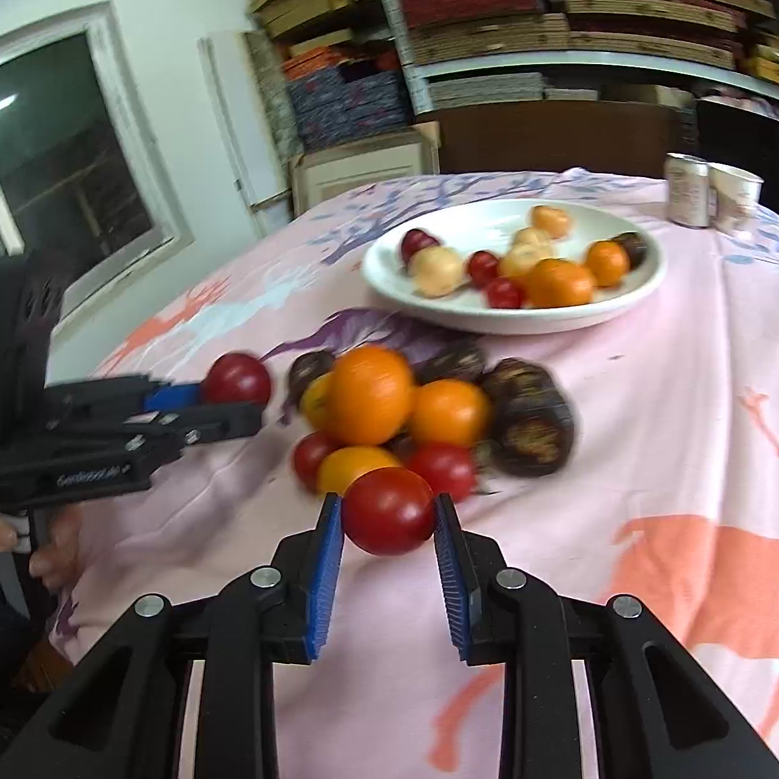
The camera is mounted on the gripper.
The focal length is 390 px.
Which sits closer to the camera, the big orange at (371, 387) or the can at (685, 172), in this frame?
The big orange.
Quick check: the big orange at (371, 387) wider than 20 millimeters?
Yes.
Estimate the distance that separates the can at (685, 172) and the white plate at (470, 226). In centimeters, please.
29.1 centimeters.
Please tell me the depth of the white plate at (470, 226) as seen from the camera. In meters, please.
0.383 meters.
